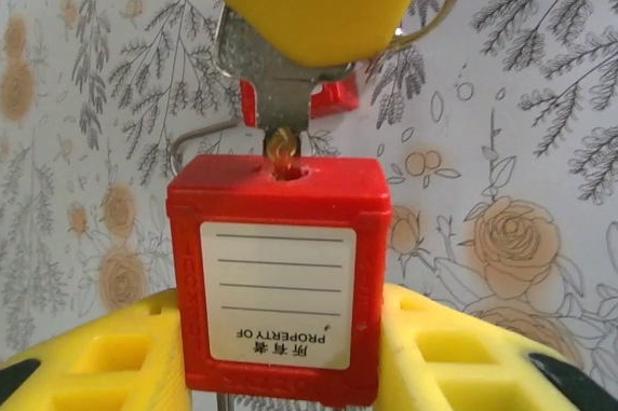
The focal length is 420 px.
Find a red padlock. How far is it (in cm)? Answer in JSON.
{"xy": [280, 259], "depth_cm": 7.1}
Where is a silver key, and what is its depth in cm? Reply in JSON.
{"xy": [283, 83], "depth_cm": 7.2}
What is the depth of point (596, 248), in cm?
13.2
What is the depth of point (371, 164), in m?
0.078
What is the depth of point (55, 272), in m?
0.271
